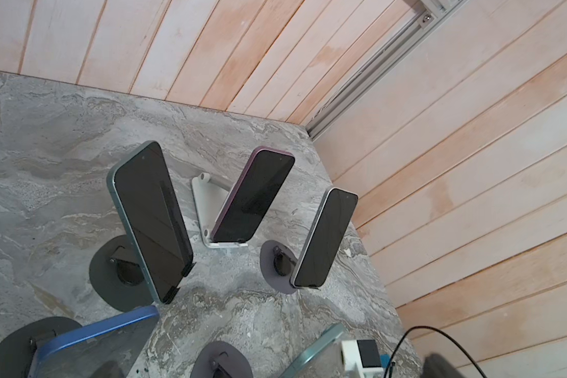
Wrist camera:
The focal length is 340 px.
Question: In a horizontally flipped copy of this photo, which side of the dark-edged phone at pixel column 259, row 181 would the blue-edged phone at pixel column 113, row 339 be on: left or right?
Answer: right

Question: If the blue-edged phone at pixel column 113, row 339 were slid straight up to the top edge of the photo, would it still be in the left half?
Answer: yes

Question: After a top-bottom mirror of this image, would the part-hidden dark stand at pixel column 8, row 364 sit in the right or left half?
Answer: left

